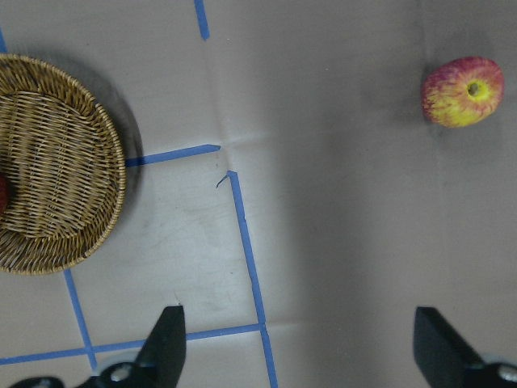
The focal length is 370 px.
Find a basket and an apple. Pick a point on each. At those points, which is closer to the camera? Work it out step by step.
Basket: pixel (63, 167), depth ~ 45.1 cm
Apple: pixel (462, 92), depth ~ 36.4 cm
Comparison: 36.4 < 45.1
Closer to the camera: apple
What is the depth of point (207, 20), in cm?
41.9
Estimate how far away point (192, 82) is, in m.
0.432
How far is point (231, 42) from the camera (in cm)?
42.2
